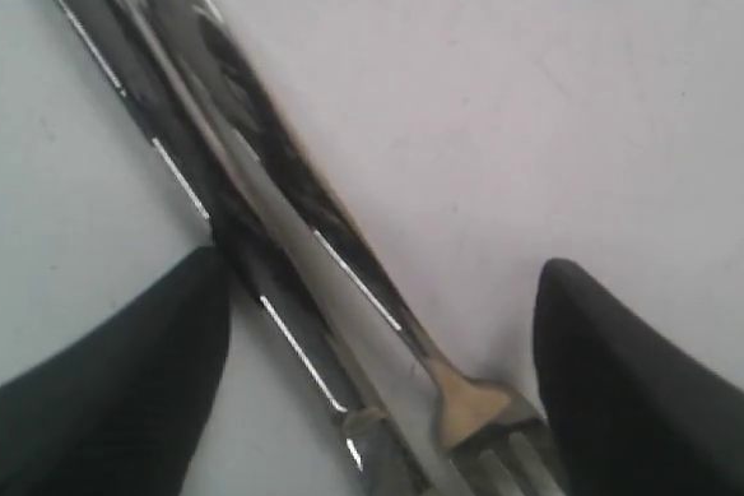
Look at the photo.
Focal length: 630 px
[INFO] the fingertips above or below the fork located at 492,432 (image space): Above.
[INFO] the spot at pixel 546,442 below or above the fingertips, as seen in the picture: Below.
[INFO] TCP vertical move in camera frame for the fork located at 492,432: Down.
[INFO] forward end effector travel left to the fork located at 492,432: 0.4 in.
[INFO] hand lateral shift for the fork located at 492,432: Right: 0.9 in.
